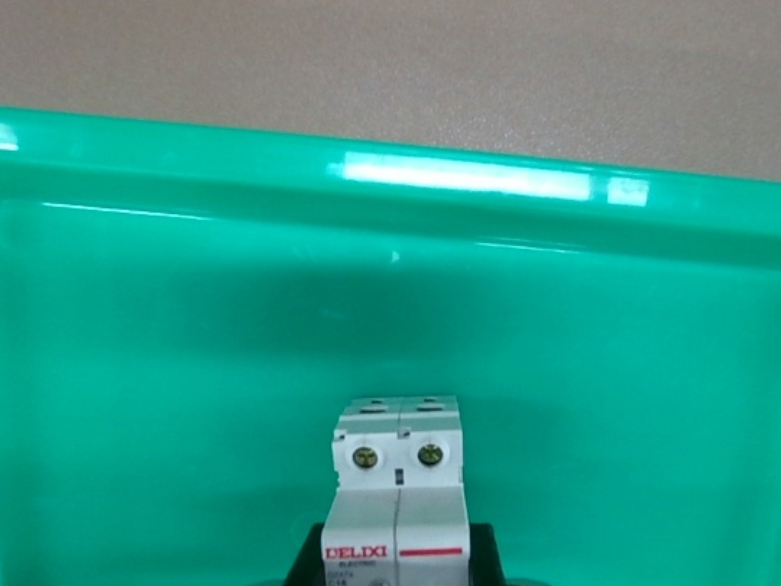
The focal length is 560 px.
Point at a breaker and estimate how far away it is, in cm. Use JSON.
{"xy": [395, 531], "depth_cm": 14.0}
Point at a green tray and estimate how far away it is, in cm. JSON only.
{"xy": [664, 347], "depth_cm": 19.2}
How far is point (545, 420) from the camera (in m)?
0.20
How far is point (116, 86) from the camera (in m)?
0.17
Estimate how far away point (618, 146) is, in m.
0.18
